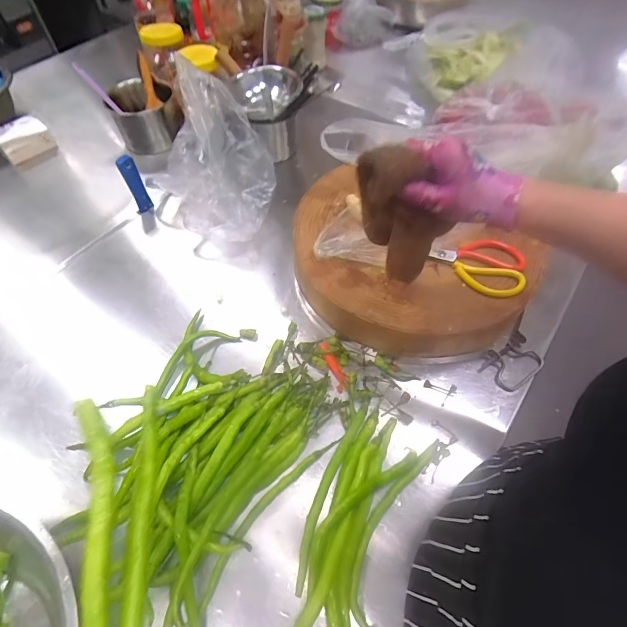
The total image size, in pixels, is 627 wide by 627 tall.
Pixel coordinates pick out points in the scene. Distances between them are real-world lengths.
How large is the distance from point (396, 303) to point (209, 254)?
400 millimetres

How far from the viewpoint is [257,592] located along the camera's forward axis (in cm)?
46.6

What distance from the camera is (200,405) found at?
1.751ft

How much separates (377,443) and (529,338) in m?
0.433

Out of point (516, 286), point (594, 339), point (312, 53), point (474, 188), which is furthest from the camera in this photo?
point (312, 53)

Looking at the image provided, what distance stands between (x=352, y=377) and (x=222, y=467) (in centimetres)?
22.7

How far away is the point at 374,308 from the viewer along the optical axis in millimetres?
585

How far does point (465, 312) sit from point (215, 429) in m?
0.397

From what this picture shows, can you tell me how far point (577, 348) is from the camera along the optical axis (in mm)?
696

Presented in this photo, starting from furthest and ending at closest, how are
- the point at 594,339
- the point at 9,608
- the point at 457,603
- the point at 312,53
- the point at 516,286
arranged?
the point at 312,53
the point at 594,339
the point at 516,286
the point at 9,608
the point at 457,603

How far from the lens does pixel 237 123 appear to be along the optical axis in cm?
74.9

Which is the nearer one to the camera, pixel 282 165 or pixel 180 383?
pixel 180 383

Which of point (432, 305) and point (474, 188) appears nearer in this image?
point (474, 188)

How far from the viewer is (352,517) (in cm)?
48.3

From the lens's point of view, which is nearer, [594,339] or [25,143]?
[594,339]

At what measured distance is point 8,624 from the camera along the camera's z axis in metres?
0.443

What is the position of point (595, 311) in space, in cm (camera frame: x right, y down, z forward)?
(47.3, -0.3, 65.5)

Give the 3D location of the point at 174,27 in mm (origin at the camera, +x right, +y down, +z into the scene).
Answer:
(-319, -656, 895)

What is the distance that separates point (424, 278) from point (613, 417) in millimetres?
373

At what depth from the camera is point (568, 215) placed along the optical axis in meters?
0.368

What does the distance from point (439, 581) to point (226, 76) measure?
945mm

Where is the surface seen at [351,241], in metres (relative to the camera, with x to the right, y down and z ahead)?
(0.063, -0.119, 0.641)

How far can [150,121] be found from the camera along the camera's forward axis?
0.885m
